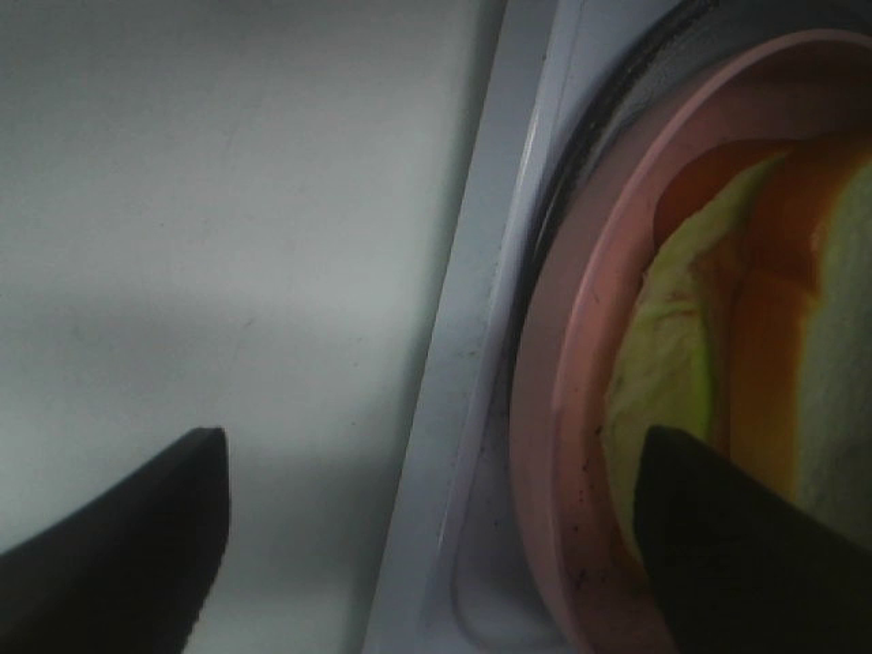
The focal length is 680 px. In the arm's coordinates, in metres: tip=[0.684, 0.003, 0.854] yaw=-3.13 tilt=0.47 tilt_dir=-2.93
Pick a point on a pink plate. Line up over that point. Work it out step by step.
Pink plate: at (800, 85)
Spot straight below the gripper: (273, 315)
Error right in the picture ≈ 0.159 m
Error up in the picture ≈ 0.072 m
Picture right, in the arm's axes = (cos(yaw), sin(yaw)) = (cos(-3.13), sin(-3.13)) = (-1.000, -0.012)
Picture up, in the arm's axes = (-sin(yaw), cos(yaw)) = (0.012, -1.000)
Move = error right × picture right + error up × picture up = 0.159 × (-1.000, -0.012) + 0.072 × (0.012, -1.000) = (-0.158, -0.074) m
New position = tip + move = (0.684, 0.003) + (-0.158, -0.074) = (0.526, -0.071) m
Length of the move = √((-0.158)² + (-0.074)²) = 0.174 m
Lined up already (within 0.02 m)? 0.174 ≥ 0.02, so no
